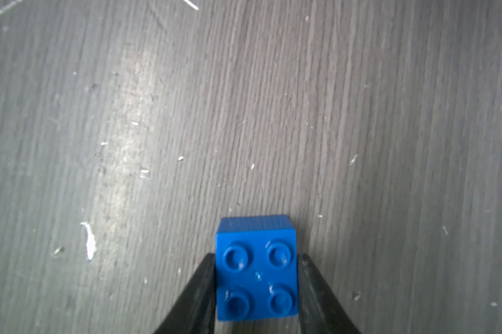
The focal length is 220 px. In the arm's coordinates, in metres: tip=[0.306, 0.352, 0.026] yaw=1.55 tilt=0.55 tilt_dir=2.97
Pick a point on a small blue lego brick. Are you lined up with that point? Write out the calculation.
Small blue lego brick: at (257, 275)
Where the gripper would land: (265, 264)
Offset right in the image ≈ -0.004 m
Offset up in the image ≈ 0.001 m
Image right, in the arm's axes = (cos(yaw), sin(yaw)) = (cos(1.55), sin(1.55)) = (0.021, 1.000)
Image up, in the arm's axes = (-sin(yaw), cos(yaw)) = (-1.000, 0.021)
Move = offset right × image right + offset up × image up = -0.004 × (0.021, 1.000) + 0.001 × (-1.000, 0.021) = (-0.001, -0.004) m
Goal = tip + move = (0.306, 0.352) + (-0.001, -0.004) = (0.305, 0.348) m
Distance to move = √((-0.001)² + (-0.004)²) = 0.004 m
Lined up (within 0.02 m)? 0.004 < 0.02, so yes
